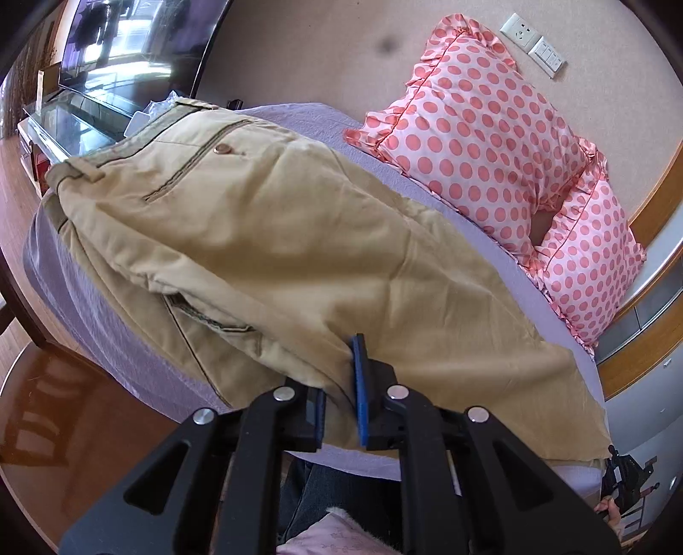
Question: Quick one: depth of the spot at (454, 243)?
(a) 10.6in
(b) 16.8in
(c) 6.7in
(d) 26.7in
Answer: a

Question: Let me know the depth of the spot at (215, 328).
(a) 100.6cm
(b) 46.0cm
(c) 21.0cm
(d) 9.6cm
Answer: d

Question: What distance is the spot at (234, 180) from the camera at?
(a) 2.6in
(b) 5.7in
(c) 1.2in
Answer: b

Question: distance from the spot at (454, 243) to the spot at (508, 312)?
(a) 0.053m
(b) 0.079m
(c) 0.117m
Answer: c

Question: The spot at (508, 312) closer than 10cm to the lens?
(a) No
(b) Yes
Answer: a

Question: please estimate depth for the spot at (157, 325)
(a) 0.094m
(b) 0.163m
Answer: a

